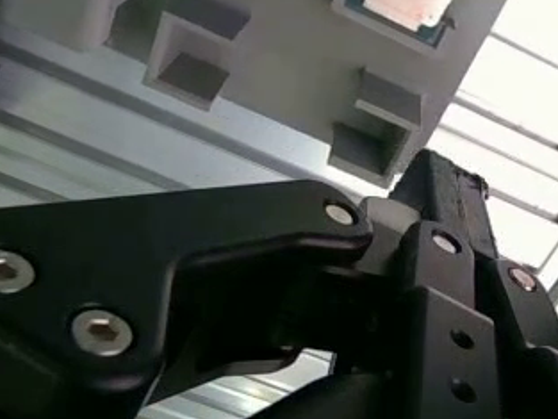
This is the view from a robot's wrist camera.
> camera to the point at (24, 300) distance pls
7.4 cm
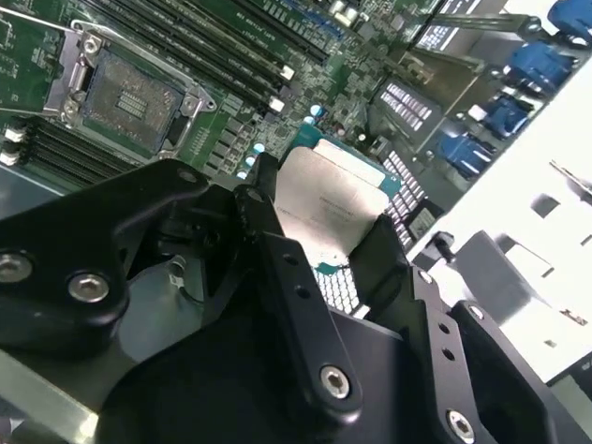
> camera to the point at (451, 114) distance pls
16.0 cm
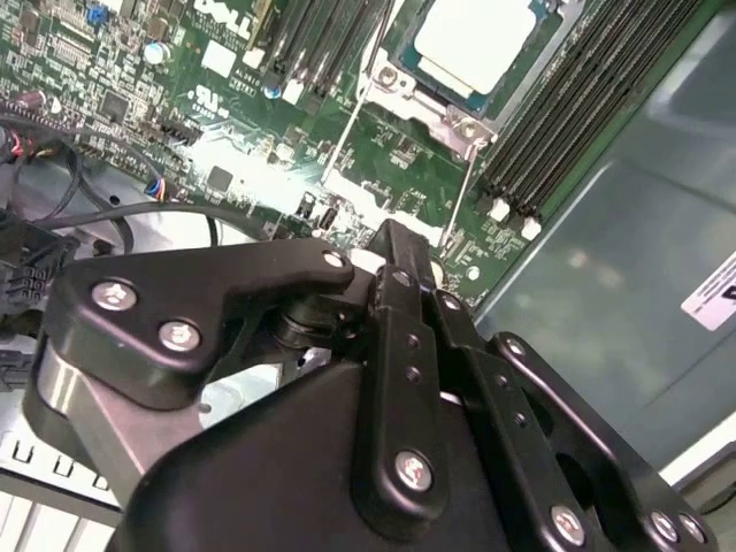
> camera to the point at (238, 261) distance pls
9.4 cm
